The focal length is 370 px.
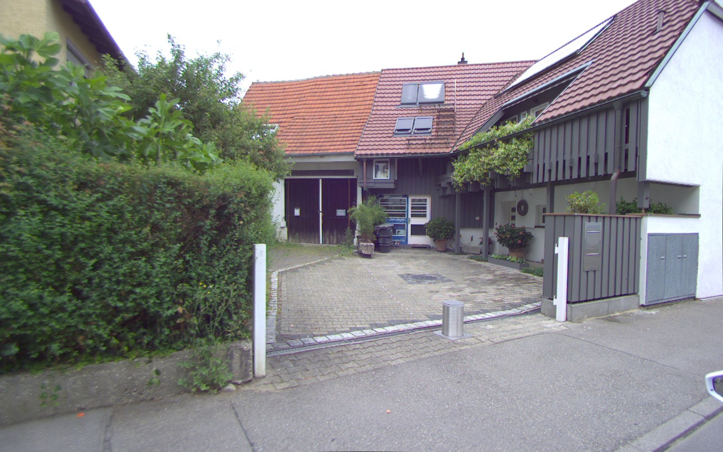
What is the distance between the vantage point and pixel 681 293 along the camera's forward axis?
24.6ft

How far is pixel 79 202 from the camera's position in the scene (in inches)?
98.9

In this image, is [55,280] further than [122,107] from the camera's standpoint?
No

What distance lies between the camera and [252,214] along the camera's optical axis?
140 inches

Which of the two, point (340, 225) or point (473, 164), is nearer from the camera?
point (473, 164)

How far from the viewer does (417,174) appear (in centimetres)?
1536

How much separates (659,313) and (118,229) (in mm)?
7745

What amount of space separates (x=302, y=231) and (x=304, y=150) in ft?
11.5

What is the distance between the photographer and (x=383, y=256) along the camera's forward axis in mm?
12599

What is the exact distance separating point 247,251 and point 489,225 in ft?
43.1

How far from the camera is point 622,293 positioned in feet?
21.4

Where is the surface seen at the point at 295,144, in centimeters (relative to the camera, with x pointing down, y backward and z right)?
(-347, -1593, -296)

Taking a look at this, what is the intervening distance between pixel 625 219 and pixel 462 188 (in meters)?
7.00

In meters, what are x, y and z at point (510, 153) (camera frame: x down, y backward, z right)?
(-1.92, -9.79, 3.86)

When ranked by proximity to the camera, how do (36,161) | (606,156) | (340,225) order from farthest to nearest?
(340,225), (606,156), (36,161)

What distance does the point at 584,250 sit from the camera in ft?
19.6

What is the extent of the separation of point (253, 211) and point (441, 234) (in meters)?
11.6

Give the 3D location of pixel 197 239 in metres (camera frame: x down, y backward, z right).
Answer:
(0.08, -2.99, -1.34)

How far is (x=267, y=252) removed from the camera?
390cm

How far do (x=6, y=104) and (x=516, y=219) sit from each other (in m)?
13.3

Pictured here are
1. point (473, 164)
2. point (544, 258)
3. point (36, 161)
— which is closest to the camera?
point (36, 161)

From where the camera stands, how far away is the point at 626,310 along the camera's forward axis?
6.44 metres

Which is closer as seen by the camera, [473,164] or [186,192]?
[186,192]
